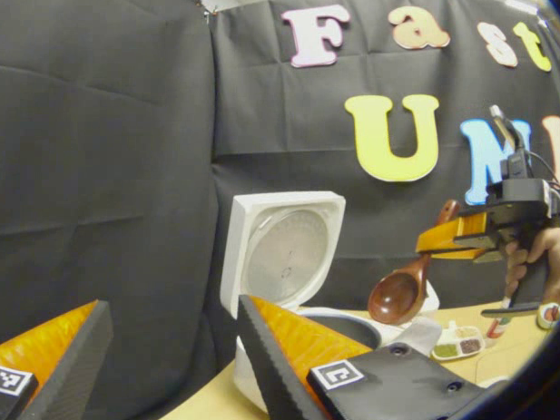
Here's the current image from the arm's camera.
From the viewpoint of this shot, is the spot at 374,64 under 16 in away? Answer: No
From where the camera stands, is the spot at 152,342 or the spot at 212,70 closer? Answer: The spot at 152,342 is closest.
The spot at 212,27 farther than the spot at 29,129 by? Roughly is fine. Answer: Estimated 29 in.
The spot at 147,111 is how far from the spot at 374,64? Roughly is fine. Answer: That's roughly 34 in.
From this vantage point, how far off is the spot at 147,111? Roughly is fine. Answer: Approximately 31 in.
